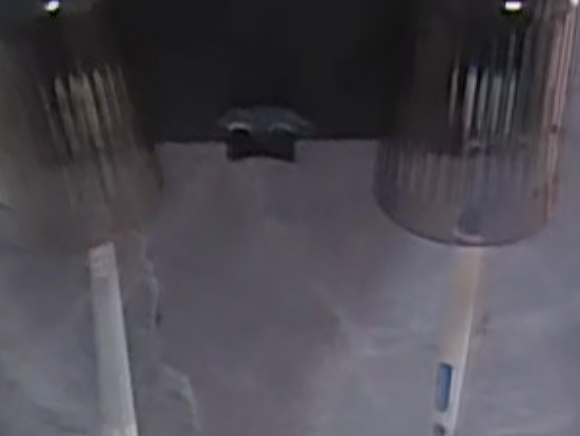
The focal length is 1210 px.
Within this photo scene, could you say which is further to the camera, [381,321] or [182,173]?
[381,321]

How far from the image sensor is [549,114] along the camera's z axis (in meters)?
0.41

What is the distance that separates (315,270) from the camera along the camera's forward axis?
24.15 inches

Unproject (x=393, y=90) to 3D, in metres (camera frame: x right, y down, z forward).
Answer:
(0.042, -0.051, 0.491)

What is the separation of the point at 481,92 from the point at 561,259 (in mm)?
180

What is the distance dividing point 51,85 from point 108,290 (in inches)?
4.42

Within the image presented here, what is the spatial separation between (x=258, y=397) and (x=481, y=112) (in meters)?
0.25

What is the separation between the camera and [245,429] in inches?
26.74

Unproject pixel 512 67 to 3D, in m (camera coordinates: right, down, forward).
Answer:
(0.080, -0.054, 0.439)

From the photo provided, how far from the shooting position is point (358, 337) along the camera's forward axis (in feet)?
2.10

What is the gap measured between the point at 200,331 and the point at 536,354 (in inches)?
7.24

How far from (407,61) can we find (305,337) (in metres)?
0.22

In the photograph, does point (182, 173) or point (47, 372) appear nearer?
point (182, 173)

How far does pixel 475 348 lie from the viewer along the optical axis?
65.3 cm

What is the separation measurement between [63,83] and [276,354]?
0.27 meters

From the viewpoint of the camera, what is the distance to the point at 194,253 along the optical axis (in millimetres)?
602

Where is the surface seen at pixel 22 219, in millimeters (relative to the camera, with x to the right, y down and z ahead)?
(-102, 1, 456)

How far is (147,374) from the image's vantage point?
654 millimetres

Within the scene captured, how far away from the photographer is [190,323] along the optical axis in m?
0.63

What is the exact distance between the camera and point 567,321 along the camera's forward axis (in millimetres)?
647
